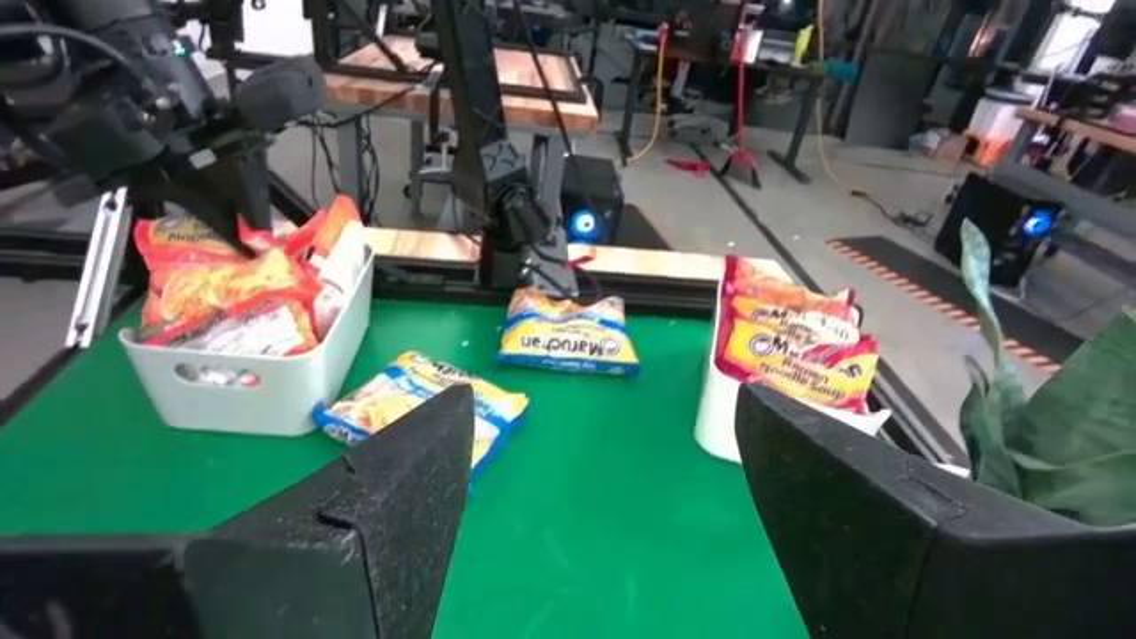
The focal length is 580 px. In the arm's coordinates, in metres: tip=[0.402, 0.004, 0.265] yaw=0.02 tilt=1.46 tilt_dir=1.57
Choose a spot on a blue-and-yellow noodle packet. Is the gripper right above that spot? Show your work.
Blue-and-yellow noodle packet: at (561, 336)
Spot straight below the gripper: below the picture
Error right in the picture ≈ 0.010 m
Error up in the picture ≈ 0.391 m
Picture right, in the arm's axes = (cos(yaw), sin(yaw)) = (cos(0.02), sin(0.02)) = (1.000, 0.020)
Picture up, in the arm's axes = (-sin(yaw), cos(yaw)) = (-0.020, 1.000)
Move = error right × picture right + error up × picture up = 0.010 × (1.000, 0.020) + 0.391 × (-0.020, 1.000) = (0.002, 0.391) m
Goal = tip + move = (0.402, 0.004) + (0.002, 0.391) = (0.404, 0.395) m
Length of the move = √(0.002² + 0.391²) = 0.391 m
Lined up (within 0.02 m)? 0.391 ≥ 0.02, so no
